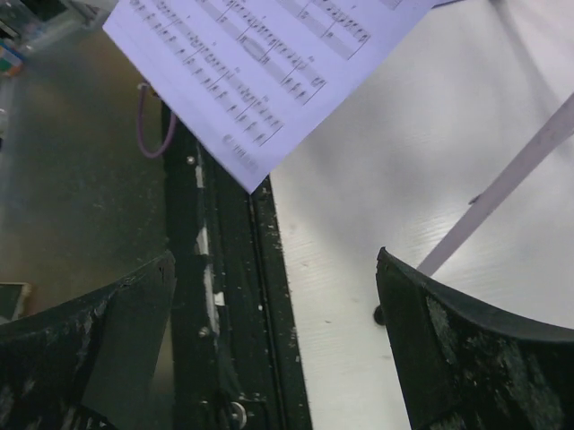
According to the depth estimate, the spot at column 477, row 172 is 366 mm from the camera.
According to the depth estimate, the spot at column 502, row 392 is 63 mm from the camera.
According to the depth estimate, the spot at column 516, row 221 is 339 mm from the camera.
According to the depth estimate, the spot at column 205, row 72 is 264 mm from the camera.
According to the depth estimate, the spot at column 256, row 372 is 379 mm from the camera.
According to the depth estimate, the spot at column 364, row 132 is 428 mm from the camera.
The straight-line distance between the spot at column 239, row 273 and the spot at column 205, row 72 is 240 mm.
